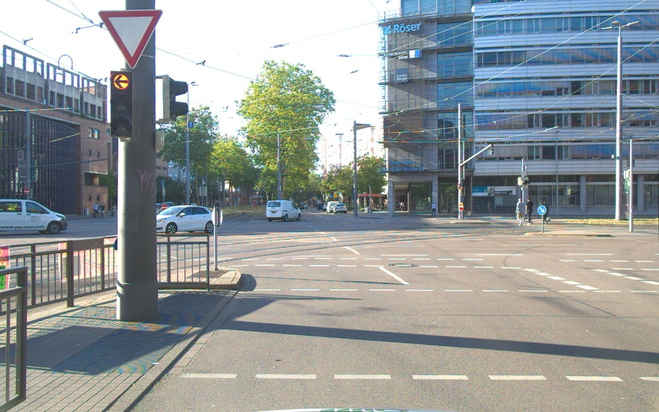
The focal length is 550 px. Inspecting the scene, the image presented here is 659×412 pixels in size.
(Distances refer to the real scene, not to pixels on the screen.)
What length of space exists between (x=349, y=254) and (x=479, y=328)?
33.5 feet

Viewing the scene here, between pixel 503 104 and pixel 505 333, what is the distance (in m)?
56.8

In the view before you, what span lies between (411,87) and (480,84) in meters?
7.81

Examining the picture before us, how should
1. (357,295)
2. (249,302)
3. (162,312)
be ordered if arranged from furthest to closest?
(357,295)
(249,302)
(162,312)

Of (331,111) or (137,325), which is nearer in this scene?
(137,325)

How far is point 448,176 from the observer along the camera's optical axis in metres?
66.5

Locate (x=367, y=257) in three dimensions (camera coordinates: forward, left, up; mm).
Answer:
(16137, -947, -1521)

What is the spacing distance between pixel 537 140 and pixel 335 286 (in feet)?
178

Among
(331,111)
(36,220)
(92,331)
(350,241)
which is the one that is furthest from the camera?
(331,111)

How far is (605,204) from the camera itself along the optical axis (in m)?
60.1

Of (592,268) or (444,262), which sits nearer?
(592,268)

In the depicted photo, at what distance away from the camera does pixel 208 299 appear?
899cm

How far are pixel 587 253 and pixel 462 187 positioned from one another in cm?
4141

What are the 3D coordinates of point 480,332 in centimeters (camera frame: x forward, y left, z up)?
(683, -179, -152)

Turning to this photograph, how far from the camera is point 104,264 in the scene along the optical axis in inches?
357

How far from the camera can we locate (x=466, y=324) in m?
7.22

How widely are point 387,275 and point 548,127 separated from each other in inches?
2094

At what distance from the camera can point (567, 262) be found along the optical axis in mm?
15154

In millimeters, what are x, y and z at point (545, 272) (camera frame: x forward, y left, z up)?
(12935, -4921, -1552)

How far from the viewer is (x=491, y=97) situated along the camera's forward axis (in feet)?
198

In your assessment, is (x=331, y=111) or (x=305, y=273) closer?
(x=305, y=273)

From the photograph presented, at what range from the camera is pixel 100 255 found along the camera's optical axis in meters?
9.03

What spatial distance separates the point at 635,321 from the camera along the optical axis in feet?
24.8
